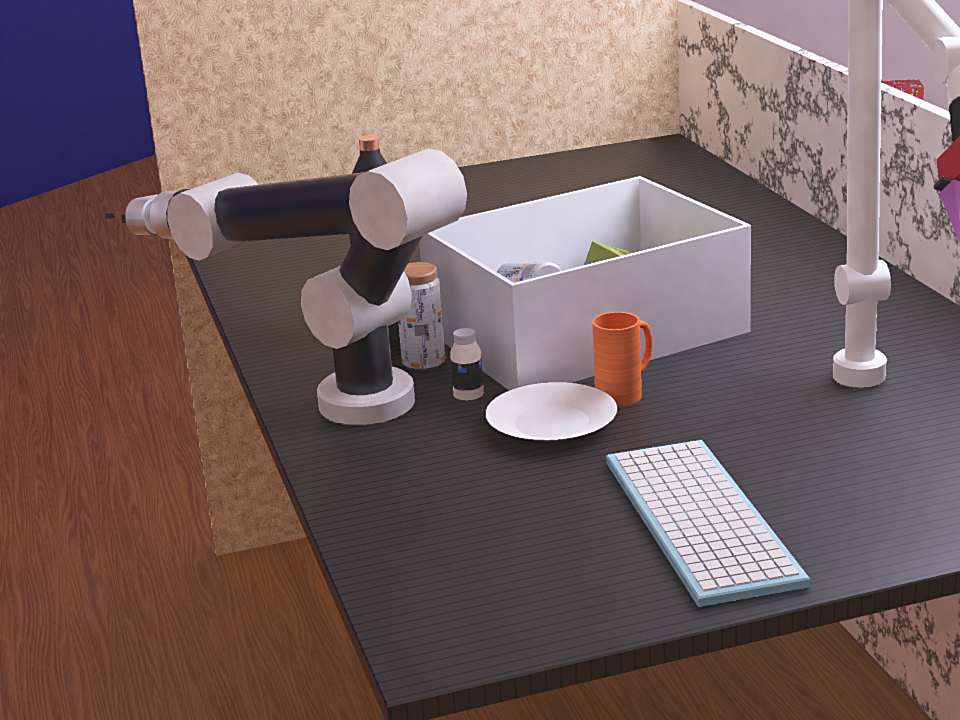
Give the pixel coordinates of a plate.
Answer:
(551,411)

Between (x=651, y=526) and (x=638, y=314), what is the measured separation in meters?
0.502

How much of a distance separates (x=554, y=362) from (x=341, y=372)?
0.303 meters

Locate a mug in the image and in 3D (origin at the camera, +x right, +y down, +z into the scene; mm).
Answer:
(620,355), at (192, -6, 2225)

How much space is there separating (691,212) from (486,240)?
32.0 cm

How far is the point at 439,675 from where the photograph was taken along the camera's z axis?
1.697 metres

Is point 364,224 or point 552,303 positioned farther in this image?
point 552,303

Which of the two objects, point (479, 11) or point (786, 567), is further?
point (479, 11)

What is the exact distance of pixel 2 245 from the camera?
17.956 ft

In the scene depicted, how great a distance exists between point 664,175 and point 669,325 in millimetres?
864

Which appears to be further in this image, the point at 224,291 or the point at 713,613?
the point at 224,291

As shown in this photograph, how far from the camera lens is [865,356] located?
225.1 cm

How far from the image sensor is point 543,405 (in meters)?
2.263

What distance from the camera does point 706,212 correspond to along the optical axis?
8.140 feet

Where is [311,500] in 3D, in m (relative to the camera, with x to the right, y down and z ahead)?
(-0.213, 0.178, 2.063)

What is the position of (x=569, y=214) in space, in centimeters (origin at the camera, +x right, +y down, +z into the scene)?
(14.2, -23.2, 259.5)

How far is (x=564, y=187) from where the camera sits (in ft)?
10.368

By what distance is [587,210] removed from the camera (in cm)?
260.8

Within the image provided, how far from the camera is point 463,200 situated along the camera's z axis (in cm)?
211.0
